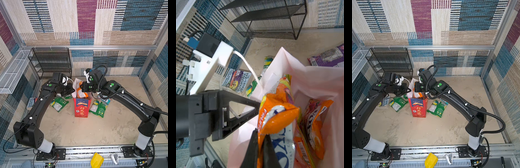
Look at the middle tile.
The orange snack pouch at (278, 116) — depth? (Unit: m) about 0.075 m
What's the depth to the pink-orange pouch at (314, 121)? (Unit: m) about 0.228 m
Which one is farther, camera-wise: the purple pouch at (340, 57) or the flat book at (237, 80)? the flat book
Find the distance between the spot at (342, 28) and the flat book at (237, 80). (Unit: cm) about 53.9 cm
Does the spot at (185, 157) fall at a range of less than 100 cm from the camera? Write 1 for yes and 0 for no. 1
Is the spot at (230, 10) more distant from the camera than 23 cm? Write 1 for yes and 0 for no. 1
